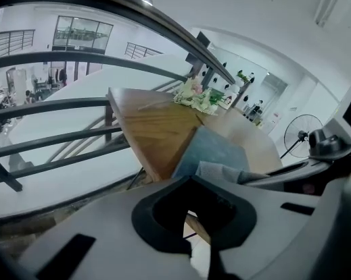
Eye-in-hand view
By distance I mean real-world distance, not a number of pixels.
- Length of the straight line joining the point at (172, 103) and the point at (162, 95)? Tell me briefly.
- Looks like 5 cm.
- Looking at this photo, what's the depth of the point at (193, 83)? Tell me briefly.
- That's 35 cm.
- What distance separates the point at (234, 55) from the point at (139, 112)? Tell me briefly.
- I get 483 cm.
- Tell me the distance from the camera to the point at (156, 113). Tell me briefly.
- Roughly 24 cm from the viewpoint.
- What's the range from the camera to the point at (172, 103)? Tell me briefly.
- Roughly 32 cm.
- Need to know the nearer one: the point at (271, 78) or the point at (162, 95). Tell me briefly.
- the point at (162, 95)
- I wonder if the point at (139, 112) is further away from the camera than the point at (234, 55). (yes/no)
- no
